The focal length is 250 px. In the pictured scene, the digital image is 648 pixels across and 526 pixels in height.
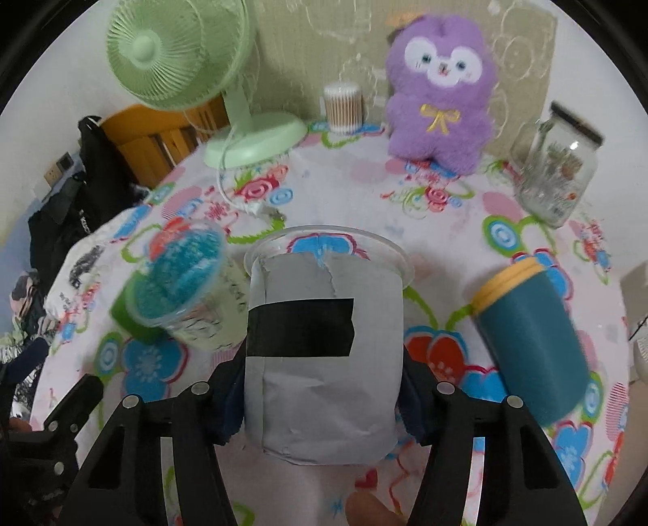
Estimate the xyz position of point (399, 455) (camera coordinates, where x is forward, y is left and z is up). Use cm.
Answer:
(12.1, -4.9, -11.3)

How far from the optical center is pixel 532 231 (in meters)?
0.203

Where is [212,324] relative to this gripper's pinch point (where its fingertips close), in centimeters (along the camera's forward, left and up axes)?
(0.6, 6.6, 0.8)

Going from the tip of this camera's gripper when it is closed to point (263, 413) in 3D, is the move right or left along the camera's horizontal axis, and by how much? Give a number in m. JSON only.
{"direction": "left", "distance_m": 0.020}

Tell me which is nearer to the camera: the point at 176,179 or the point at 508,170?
the point at 508,170

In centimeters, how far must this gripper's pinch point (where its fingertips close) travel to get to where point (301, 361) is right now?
5.7

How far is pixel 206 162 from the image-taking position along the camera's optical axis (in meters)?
0.333

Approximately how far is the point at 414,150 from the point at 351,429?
29.7cm

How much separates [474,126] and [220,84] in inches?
11.48

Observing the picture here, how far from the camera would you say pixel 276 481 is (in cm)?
11.9

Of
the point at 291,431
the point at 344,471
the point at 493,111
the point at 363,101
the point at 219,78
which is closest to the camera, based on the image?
the point at 291,431

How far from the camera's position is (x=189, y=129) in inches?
18.36

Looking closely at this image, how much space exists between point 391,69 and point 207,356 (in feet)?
1.196

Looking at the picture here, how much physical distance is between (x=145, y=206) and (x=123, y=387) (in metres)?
0.271

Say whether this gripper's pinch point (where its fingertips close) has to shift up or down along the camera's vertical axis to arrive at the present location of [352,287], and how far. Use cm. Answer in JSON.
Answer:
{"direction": "up", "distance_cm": 3.3}

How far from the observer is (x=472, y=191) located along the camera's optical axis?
0.793ft

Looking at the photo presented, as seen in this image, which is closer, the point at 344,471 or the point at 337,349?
the point at 337,349

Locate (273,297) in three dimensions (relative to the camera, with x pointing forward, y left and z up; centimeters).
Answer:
(8.3, 1.6, -0.7)

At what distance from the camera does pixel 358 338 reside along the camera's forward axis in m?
0.079

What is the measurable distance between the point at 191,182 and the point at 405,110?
0.305 metres

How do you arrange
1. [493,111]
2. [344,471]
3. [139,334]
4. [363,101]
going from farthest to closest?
[363,101] → [493,111] → [139,334] → [344,471]

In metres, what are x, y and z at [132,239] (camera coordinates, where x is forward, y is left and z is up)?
(0.264, 0.259, 0.050)

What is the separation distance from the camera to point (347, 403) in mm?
71

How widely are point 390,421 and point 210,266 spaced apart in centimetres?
16.1

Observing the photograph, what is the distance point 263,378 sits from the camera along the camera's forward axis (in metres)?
0.074

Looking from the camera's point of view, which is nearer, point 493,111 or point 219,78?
point 219,78

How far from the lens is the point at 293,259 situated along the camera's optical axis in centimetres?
8.7
